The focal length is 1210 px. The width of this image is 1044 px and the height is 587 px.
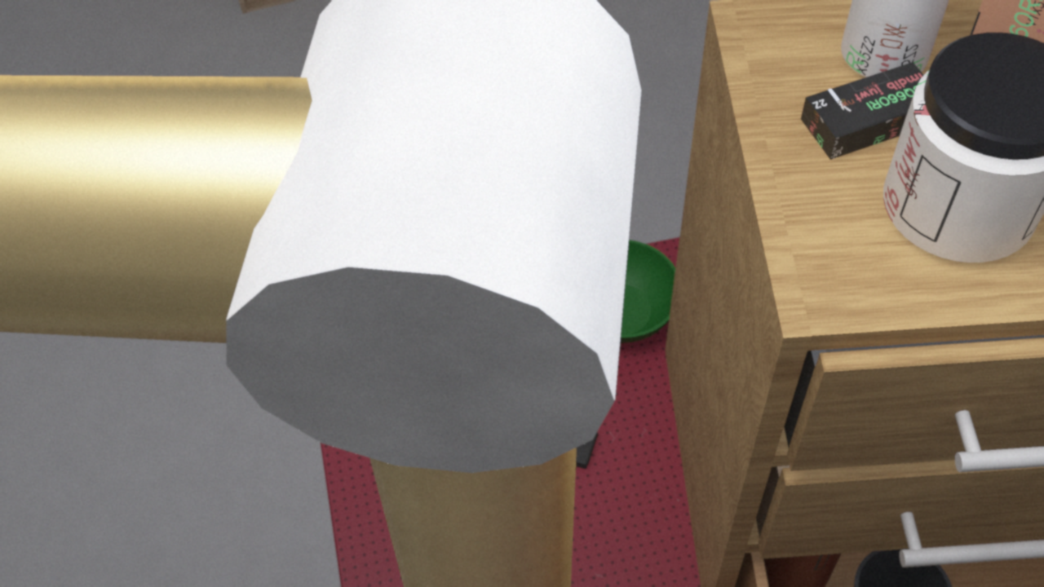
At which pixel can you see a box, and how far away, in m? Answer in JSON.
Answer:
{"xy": [861, 111], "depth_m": 0.696}

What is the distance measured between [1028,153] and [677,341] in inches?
19.11

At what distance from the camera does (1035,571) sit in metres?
0.981

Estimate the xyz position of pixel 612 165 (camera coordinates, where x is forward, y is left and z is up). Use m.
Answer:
(0.320, -0.024, 0.034)

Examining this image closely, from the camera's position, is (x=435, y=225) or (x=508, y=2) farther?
(x=508, y=2)

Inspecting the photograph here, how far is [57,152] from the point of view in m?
0.324

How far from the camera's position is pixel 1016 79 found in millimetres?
600

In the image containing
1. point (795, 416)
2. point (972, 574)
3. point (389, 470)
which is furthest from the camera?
point (972, 574)

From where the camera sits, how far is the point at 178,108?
0.326 metres

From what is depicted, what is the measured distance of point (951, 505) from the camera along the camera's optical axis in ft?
2.612

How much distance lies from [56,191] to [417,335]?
110 mm

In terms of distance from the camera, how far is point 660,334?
114.3 centimetres

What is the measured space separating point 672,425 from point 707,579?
0.167m

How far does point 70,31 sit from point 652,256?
164.7 centimetres

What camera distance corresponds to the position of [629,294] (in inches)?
45.87

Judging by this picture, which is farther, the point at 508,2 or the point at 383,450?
the point at 383,450

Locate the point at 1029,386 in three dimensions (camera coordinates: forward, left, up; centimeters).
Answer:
(67.0, -28.1, -5.2)

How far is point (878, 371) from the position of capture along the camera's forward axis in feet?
2.118
